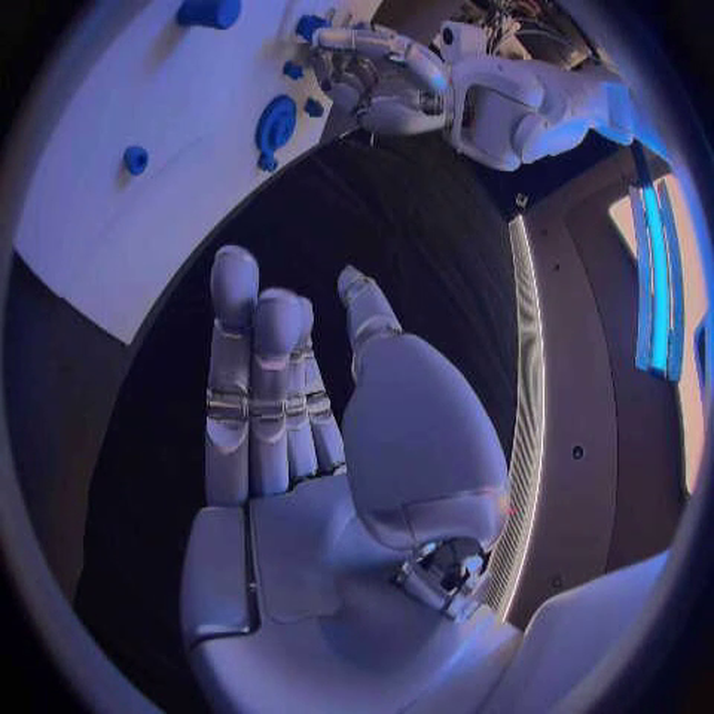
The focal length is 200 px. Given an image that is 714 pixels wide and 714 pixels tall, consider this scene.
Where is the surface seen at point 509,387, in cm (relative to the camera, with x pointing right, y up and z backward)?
(103.6, -16.6, -107.6)

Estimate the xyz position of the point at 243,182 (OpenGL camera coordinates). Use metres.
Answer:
(-0.136, 0.173, -0.190)

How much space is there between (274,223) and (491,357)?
1.22 metres

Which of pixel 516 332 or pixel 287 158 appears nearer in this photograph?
pixel 287 158

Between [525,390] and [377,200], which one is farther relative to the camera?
[525,390]

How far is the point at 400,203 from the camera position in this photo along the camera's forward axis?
0.89 m

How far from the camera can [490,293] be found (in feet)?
3.85

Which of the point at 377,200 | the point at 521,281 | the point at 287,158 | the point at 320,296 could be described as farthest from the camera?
the point at 521,281

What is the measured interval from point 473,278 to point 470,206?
791 millimetres

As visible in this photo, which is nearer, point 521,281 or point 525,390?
point 525,390

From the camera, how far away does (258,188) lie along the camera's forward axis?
0.749 ft

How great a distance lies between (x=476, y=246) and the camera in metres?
1.24

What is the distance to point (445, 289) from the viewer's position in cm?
91.3

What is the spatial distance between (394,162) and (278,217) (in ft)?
2.78

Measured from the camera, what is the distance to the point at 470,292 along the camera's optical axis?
3.394 feet

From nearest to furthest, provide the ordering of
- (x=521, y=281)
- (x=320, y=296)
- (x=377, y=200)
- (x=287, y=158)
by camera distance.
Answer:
1. (x=287, y=158)
2. (x=320, y=296)
3. (x=377, y=200)
4. (x=521, y=281)

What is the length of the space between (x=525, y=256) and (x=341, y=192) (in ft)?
7.05

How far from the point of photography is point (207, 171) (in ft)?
0.42

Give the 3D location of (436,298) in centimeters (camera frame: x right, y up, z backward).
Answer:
(38.8, 21.4, -86.2)

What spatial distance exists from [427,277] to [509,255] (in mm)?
1645

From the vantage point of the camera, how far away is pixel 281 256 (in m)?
0.56

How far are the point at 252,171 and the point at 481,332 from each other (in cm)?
119.3

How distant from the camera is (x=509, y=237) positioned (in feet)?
6.00
